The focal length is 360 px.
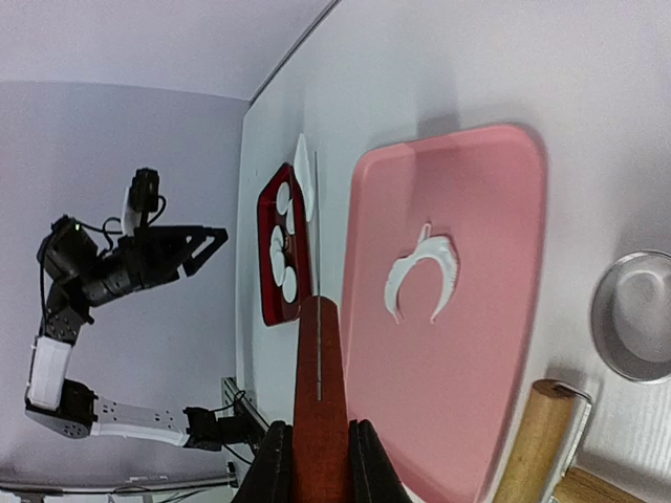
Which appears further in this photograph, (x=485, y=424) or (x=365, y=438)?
(x=485, y=424)

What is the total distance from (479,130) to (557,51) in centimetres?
8.2

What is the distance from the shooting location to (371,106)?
0.37 meters

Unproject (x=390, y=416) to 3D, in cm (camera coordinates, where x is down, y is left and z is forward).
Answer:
(15.9, -6.1, 32.2)

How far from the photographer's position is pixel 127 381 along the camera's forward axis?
759 millimetres

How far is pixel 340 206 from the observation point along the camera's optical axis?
42.8 centimetres

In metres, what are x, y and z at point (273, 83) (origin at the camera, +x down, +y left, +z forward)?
(-0.351, 0.113, 0.689)

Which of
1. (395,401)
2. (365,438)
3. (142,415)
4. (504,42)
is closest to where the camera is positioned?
(365,438)

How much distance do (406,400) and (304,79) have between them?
49.4cm

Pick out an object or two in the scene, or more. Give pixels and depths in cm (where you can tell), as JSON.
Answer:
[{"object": "wooden rolling pin", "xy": [529, 440], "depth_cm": 16.6}, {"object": "dough", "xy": [442, 255], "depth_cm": 27.0}, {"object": "spatula", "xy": [320, 388], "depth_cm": 9.6}, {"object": "dark red tray", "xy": [264, 252], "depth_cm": 63.9}, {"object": "pink mat", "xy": [472, 398], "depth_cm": 23.8}, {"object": "metal ring cutter", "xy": [634, 314]}]

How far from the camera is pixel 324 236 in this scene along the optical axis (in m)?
0.46

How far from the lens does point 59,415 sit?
444mm

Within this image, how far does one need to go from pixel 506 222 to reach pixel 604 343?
0.11 m

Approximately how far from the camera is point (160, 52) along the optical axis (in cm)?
62.9

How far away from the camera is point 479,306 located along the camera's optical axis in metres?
0.24

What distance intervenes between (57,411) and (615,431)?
70.5cm

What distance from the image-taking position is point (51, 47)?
51.3cm
